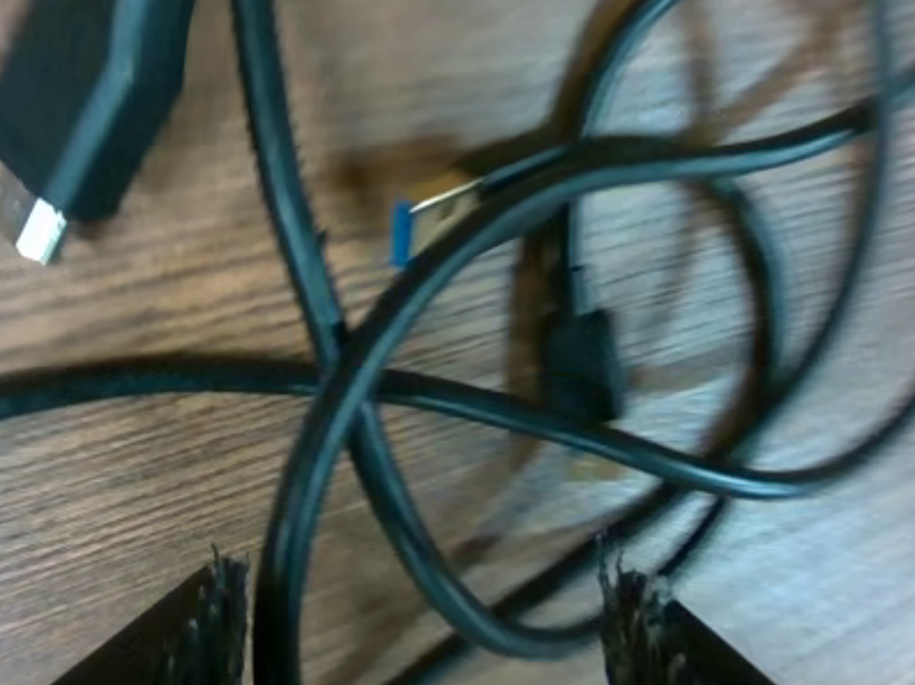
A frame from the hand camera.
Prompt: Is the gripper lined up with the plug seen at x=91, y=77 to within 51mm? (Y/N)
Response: N

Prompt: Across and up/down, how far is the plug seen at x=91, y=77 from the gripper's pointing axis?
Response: 1.5in to the left; 2.4in up.

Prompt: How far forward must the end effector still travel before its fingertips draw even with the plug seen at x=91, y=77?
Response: Approx. 0.7in.

